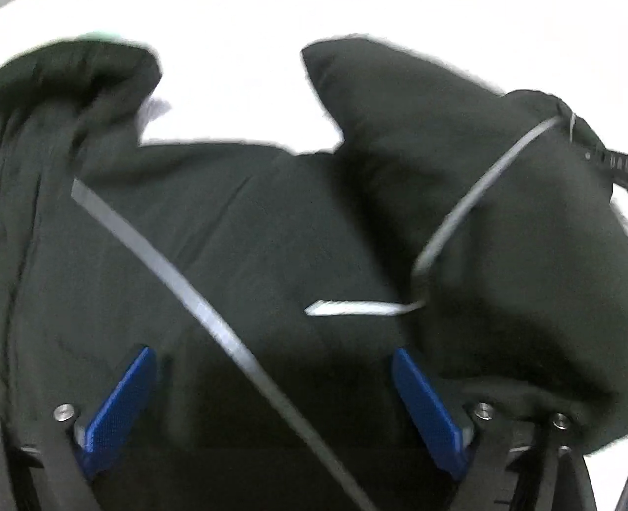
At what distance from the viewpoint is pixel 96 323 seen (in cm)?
12.4

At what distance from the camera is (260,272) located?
142mm

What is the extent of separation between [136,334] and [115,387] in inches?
2.18

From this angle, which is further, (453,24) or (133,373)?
(453,24)

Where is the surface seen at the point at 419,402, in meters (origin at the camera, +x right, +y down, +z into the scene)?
(0.037, 0.049, 0.091)

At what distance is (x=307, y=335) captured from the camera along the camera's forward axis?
5.26 inches

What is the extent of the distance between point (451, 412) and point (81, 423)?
0.102m

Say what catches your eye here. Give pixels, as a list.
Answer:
- white bed sheet [235, 86]
- large black garment [284, 229]

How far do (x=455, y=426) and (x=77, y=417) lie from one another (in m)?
0.104

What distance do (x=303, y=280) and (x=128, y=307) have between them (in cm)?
8.8

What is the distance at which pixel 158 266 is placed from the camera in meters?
0.136

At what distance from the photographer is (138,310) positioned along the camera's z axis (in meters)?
0.129

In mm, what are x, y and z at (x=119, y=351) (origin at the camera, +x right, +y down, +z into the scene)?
(-94, 47, 121)

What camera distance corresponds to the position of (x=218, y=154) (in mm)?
166

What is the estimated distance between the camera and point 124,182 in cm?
15.1

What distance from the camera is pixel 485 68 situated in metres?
0.241
